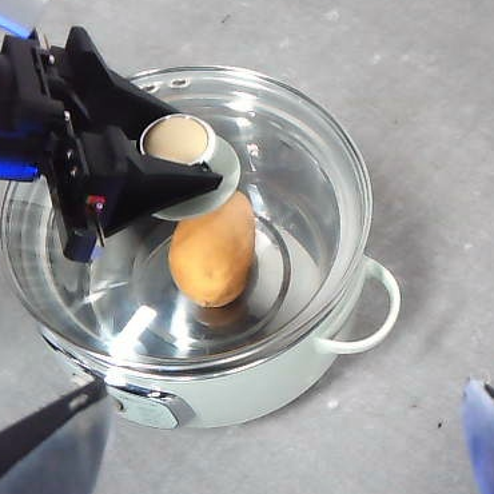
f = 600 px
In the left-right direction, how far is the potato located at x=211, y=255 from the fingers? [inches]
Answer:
2.1in to the left
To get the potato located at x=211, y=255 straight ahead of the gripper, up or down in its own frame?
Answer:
down
